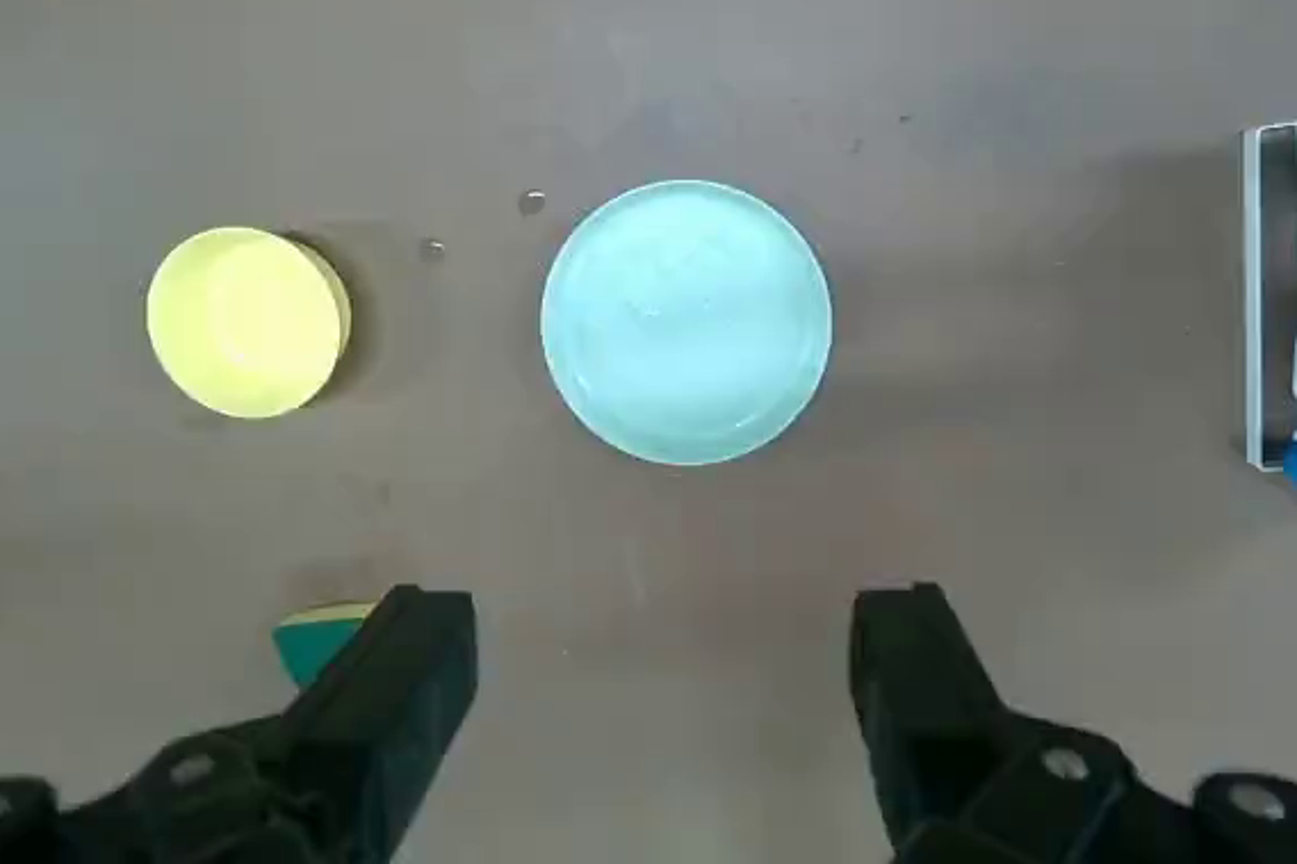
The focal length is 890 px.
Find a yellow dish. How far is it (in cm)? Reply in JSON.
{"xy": [249, 315], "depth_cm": 57.3}
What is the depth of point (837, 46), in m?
0.545
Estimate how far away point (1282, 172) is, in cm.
55.2
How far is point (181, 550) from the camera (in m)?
0.612
